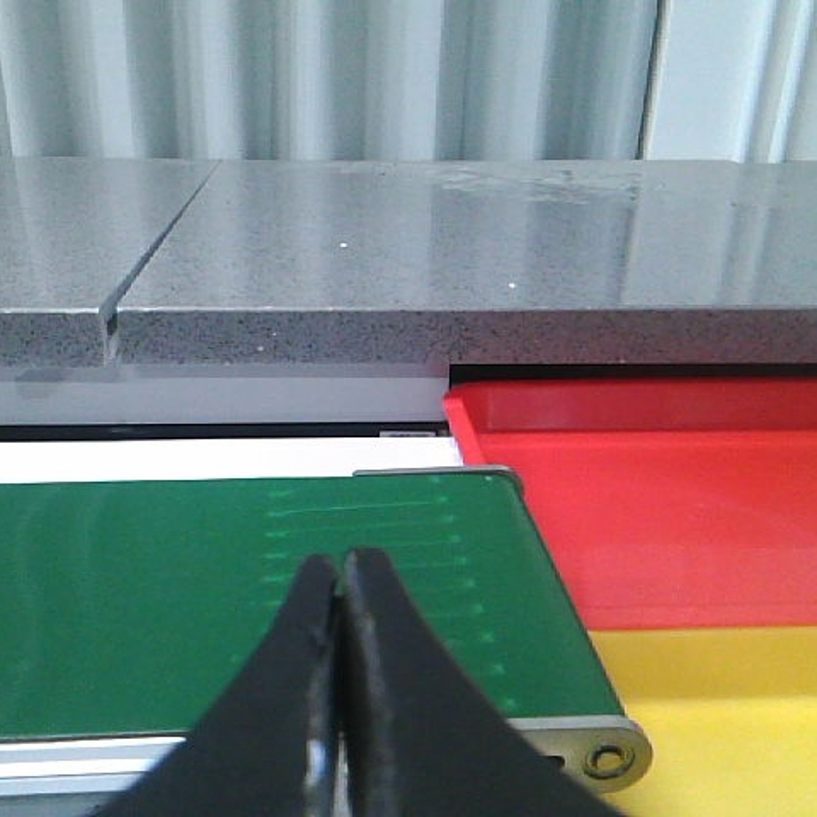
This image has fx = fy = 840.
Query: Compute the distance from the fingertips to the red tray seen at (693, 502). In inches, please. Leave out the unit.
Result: 16.9
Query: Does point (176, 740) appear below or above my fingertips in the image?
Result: below
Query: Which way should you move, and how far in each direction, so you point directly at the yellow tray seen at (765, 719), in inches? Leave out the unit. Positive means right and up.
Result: 6.6, -6.9
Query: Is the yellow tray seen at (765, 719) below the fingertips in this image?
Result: yes
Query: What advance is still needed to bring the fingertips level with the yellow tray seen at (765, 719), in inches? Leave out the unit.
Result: 7.0
